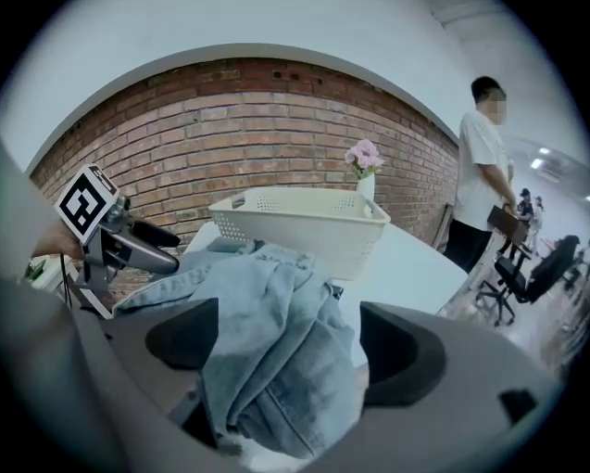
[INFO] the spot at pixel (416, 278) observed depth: 26.8 centimeters.
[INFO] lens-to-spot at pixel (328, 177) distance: 65.4 centimeters.
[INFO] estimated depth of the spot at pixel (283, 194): 45.2 centimeters.
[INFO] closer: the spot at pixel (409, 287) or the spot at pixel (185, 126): The spot at pixel (409, 287).
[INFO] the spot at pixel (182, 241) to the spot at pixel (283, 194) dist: 56.1 centimeters.
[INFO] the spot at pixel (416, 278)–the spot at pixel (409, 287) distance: 4.4 centimeters.
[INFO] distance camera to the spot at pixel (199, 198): 51.9 centimeters.
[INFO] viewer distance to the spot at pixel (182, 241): 57.5 centimeters.
